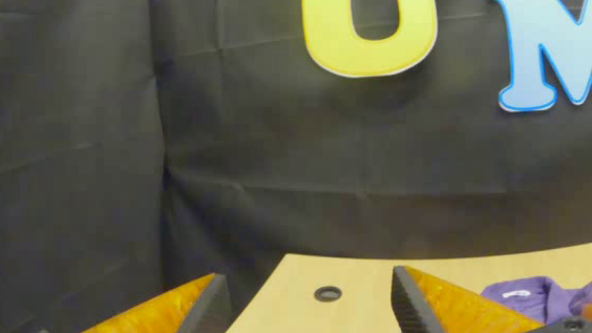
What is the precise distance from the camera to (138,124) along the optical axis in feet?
3.040

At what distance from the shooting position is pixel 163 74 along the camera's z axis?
0.952m

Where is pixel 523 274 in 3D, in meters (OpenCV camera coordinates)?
(0.478, 0.285, 0.567)

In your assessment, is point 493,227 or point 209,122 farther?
point 209,122

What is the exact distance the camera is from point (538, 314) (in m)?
0.423

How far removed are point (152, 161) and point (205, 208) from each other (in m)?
0.233

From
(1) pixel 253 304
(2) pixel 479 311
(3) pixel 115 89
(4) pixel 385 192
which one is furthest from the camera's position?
(3) pixel 115 89

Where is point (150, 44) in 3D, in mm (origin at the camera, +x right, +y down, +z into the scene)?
(-477, -431, 945)

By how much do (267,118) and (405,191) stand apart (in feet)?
1.297

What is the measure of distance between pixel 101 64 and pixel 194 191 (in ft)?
1.667

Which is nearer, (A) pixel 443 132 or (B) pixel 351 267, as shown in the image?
(A) pixel 443 132

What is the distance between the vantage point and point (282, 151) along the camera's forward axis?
835mm

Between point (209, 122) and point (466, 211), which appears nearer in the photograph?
point (466, 211)

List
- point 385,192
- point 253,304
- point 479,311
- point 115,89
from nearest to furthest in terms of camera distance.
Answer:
1. point 479,311
2. point 253,304
3. point 385,192
4. point 115,89

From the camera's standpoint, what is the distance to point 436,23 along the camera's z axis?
2.005 feet

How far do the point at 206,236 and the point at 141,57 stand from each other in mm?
674

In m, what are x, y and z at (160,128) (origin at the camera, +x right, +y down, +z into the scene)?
(-0.438, -0.127, 1.010)

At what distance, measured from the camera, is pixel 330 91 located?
2.457 ft

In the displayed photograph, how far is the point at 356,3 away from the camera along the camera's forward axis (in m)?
0.686

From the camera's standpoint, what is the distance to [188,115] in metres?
0.945

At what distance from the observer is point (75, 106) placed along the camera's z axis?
71.9 centimetres

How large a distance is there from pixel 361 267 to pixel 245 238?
37.4 centimetres

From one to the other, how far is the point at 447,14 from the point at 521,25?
6.60 inches
